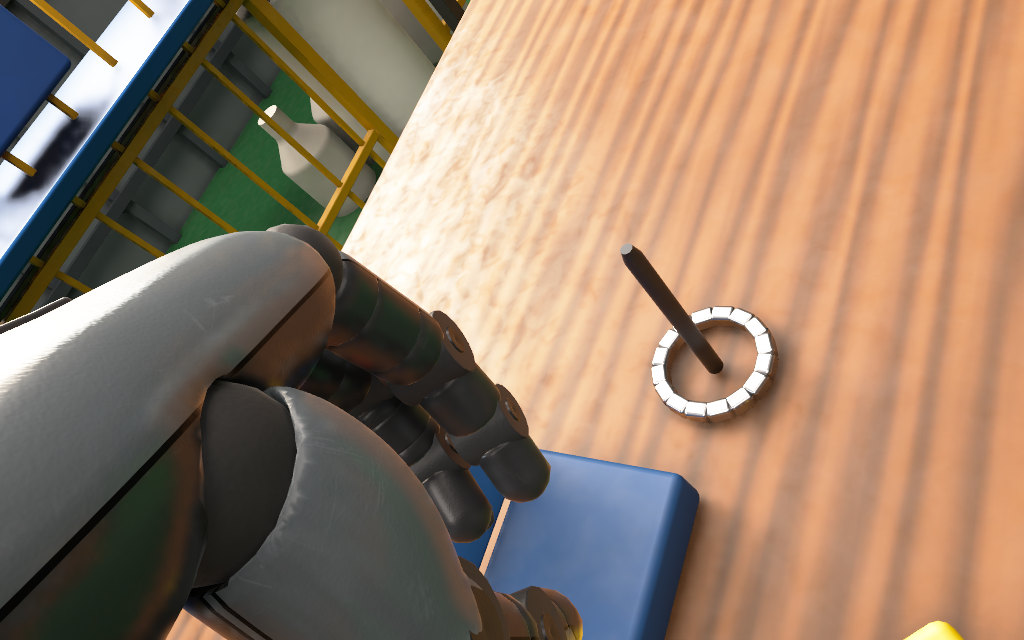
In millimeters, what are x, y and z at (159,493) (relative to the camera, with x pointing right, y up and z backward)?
(-34, -17, -68)

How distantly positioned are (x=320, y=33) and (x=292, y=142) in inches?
15.96

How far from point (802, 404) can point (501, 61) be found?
0.812m

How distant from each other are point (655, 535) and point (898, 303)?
28.3 cm

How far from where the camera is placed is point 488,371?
831 millimetres

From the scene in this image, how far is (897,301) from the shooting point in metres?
0.605

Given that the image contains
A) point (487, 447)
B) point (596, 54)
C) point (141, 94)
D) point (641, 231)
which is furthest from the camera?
point (141, 94)

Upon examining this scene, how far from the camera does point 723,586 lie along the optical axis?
0.564 m

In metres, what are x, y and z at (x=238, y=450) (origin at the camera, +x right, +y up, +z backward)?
(-0.031, -0.015, -0.080)

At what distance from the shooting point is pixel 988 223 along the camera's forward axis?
59.7 centimetres

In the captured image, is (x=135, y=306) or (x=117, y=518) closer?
(x=117, y=518)

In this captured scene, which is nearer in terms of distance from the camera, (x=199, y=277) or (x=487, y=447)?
(x=199, y=277)

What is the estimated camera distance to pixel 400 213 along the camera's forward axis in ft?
3.665

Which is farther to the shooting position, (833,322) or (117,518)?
(833,322)

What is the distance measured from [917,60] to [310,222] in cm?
204.8

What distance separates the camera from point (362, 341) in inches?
5.77

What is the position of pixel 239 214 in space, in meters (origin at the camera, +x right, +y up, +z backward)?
(-1.381, 0.535, -3.636)

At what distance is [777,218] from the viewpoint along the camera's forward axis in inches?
28.24

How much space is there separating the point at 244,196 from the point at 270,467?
393.8 cm

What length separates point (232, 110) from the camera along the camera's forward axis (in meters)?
4.191

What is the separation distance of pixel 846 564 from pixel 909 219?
31.1 cm

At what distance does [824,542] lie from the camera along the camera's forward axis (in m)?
0.540

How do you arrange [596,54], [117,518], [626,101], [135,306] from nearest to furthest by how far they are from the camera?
1. [117,518]
2. [135,306]
3. [626,101]
4. [596,54]
